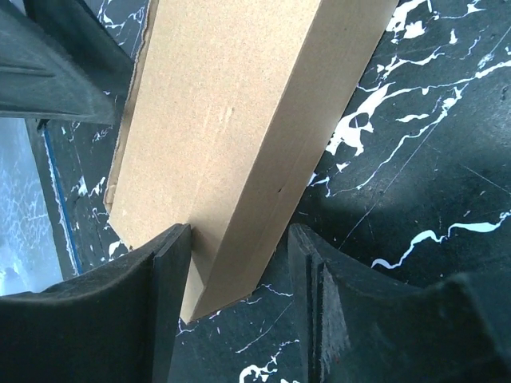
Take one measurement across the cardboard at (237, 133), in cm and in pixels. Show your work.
Real size ≈ 11.0 cm
Edges: (132, 81), (312, 171)
Size in pixels = sqrt((312 - 132)^2 + (171 - 81)^2) = 201 px
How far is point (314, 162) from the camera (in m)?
0.157
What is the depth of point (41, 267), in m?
0.461
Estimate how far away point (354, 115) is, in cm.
14.7
